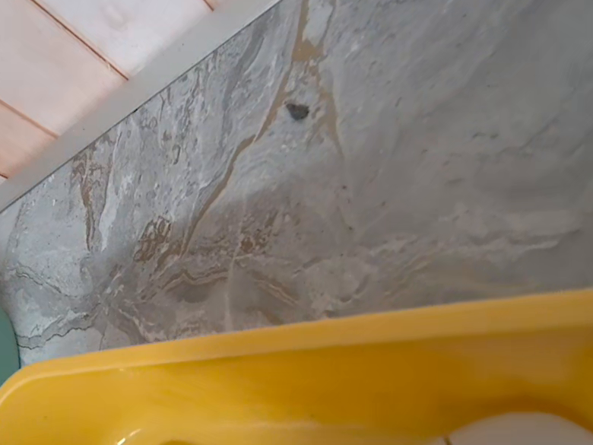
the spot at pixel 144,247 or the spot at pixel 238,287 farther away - the spot at pixel 144,247
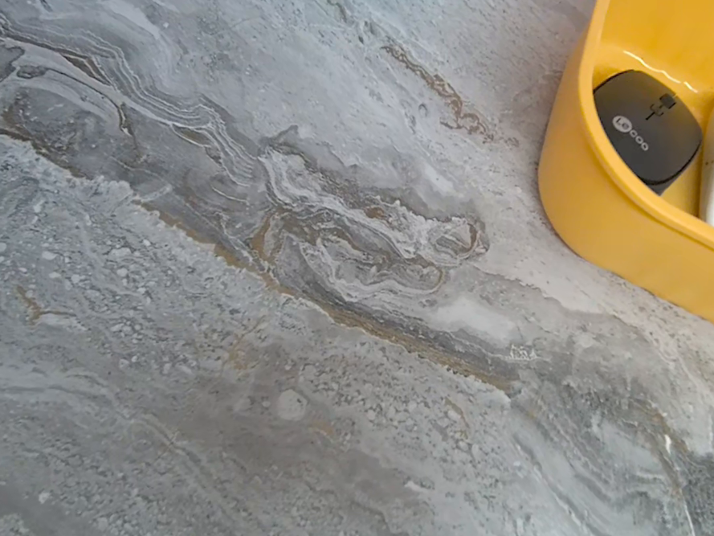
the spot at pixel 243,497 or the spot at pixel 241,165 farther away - the spot at pixel 241,165
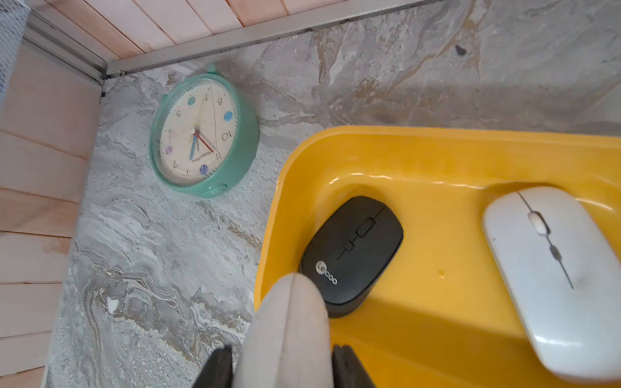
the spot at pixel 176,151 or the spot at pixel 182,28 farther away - the spot at pixel 182,28
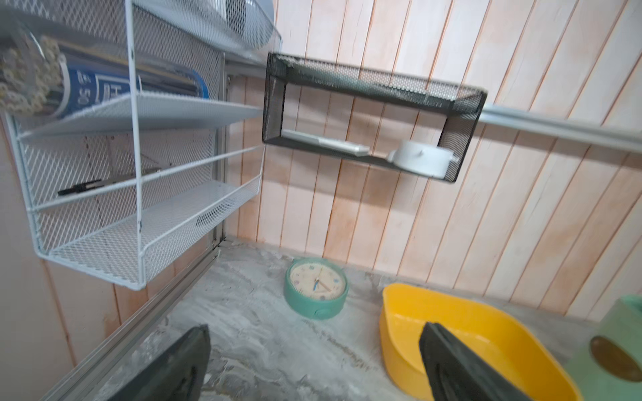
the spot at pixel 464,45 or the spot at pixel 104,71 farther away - the spot at pixel 464,45
